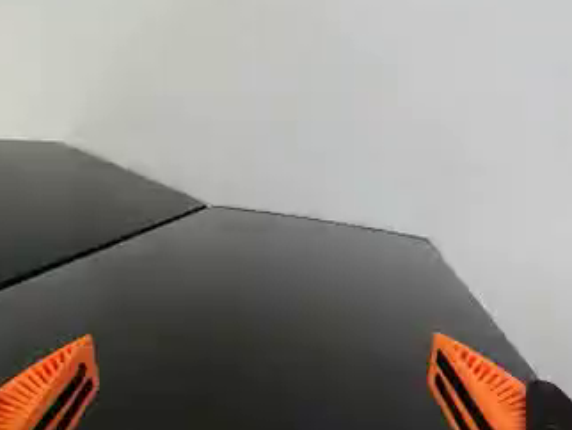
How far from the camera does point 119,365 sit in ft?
0.857

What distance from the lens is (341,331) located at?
36.2cm

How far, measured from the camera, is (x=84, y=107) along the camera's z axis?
3.149 feet

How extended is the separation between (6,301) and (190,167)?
2.064 ft

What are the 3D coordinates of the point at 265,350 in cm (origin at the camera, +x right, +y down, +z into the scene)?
(-1.5, 10.1, 30.8)

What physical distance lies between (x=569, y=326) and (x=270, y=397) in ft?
2.707

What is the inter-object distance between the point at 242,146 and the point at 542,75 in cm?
56.8

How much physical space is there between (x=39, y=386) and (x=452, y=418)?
0.147 meters

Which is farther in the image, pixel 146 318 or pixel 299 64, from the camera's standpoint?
pixel 299 64

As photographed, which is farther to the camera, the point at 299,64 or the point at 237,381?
the point at 299,64

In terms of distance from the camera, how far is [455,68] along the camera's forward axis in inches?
32.65

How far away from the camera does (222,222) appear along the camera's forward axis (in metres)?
0.760

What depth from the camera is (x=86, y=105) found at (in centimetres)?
95.8

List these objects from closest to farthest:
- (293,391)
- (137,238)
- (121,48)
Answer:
(293,391), (137,238), (121,48)

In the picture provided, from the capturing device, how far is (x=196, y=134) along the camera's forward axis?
0.926 meters

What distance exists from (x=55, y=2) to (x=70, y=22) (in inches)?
2.06

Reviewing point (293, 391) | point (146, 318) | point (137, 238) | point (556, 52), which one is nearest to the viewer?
point (293, 391)

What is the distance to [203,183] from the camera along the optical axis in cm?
93.7

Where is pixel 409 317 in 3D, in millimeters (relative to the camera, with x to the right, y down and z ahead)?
(121, 101, 418)

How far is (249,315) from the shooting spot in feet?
1.210

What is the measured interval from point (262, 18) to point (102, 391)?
2.651ft

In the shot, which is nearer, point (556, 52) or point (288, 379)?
point (288, 379)

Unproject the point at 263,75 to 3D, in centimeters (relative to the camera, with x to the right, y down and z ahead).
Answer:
(-4.7, -27.9, 88.7)
